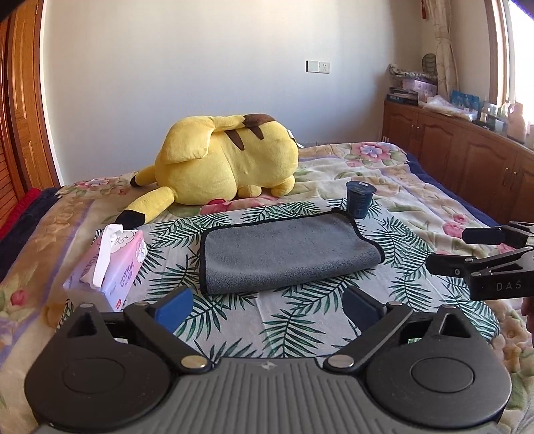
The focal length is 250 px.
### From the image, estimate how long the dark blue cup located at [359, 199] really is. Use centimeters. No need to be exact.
around 8 cm

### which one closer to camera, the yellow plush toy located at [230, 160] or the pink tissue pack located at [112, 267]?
the pink tissue pack

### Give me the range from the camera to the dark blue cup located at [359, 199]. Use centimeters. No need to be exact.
around 48 cm

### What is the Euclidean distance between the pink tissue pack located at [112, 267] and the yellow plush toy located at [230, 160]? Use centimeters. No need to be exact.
around 39 cm

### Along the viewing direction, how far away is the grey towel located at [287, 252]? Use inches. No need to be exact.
around 16 in

